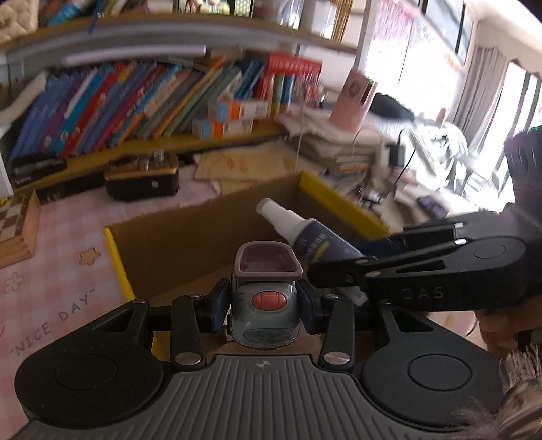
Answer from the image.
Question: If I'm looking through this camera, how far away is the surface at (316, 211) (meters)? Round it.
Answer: 0.31

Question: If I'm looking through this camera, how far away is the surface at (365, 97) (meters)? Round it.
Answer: 0.53

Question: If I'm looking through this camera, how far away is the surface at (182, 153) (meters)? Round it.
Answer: 0.54

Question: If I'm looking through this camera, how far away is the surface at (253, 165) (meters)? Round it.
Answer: 0.54

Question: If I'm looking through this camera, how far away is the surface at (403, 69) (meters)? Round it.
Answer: 1.24

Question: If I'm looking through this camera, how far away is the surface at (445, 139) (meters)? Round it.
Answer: 1.76

